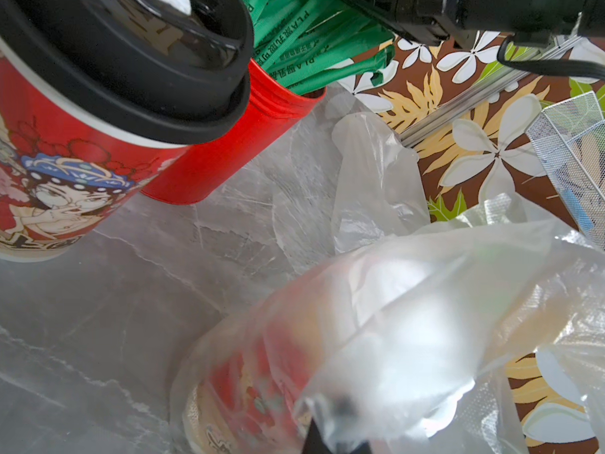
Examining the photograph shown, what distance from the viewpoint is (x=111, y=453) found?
0.696 ft

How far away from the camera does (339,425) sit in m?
0.079

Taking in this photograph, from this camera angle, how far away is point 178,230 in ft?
0.980

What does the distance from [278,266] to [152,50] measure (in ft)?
0.921

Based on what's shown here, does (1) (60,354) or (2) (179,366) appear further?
(2) (179,366)

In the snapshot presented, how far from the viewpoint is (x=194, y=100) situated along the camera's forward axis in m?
0.118

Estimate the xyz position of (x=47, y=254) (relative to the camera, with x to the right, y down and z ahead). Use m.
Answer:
(-0.152, 0.016, 0.217)

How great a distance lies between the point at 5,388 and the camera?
0.632 ft

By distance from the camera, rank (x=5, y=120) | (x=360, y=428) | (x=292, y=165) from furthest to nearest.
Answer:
(x=292, y=165) > (x=5, y=120) > (x=360, y=428)

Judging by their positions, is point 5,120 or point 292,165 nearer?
point 5,120

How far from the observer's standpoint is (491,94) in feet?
2.473

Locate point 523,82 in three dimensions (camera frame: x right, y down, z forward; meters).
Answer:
(0.502, -0.307, 0.713)

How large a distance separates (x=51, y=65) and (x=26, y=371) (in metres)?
0.177

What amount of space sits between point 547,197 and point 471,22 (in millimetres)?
621

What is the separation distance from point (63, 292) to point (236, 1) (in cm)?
19.5

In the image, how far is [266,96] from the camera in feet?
0.694

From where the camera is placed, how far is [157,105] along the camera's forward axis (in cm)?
11.2

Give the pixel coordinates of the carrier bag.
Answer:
[453, 292]
